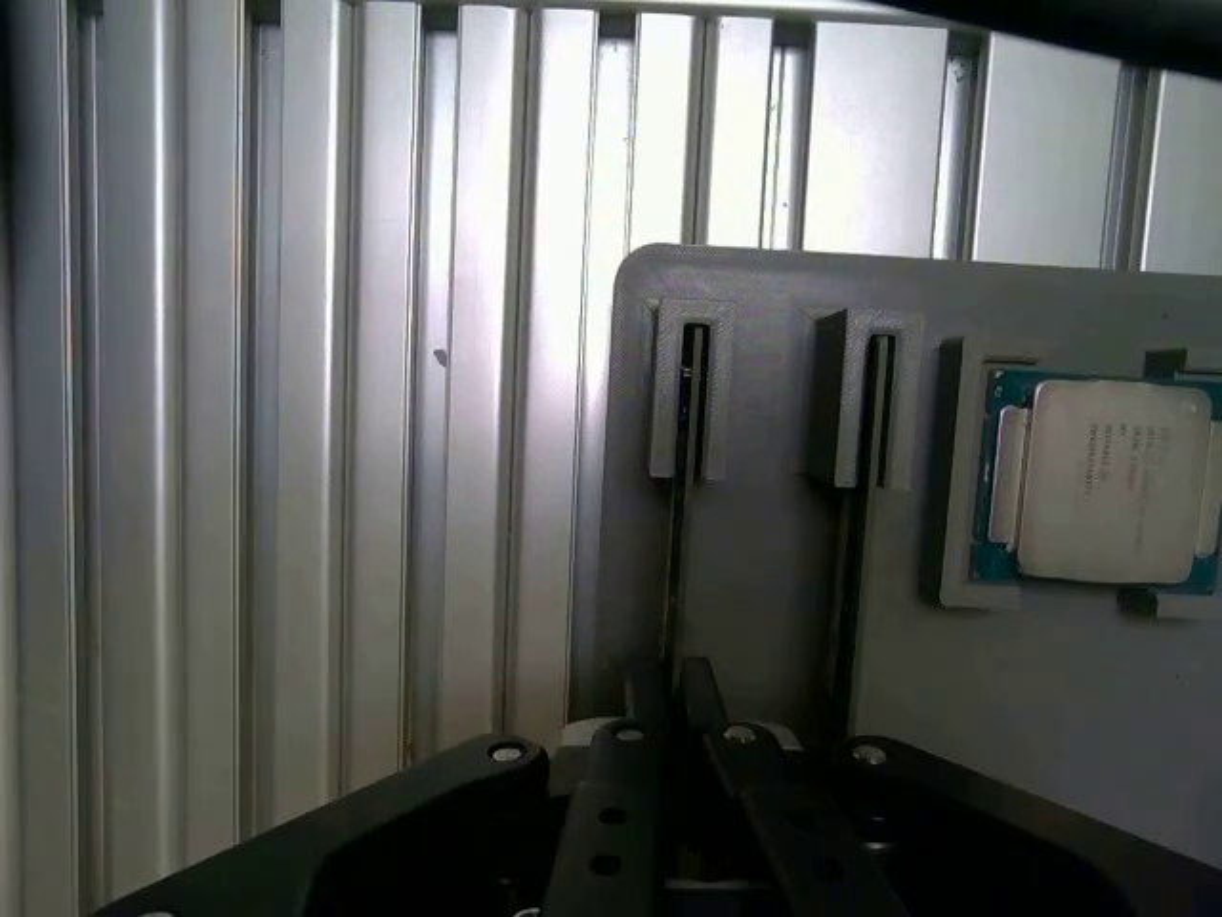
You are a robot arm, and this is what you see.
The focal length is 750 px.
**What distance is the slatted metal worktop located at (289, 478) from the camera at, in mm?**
Close to 178mm.

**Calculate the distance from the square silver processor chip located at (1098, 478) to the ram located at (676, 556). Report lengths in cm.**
It's about 9.0cm.

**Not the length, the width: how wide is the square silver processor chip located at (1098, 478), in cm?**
3.8cm, roughly.

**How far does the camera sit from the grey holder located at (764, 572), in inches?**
6.7in from the camera.

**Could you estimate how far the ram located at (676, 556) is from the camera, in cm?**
Around 16.7cm.

